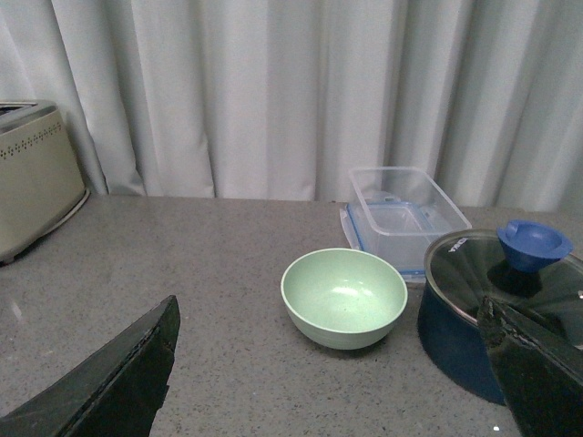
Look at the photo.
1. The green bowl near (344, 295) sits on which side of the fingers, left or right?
right
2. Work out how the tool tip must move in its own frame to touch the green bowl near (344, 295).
5.7 centimetres to the right, 23.4 centimetres down, 26.9 centimetres forward
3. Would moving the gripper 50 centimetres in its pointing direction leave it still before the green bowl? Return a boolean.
false
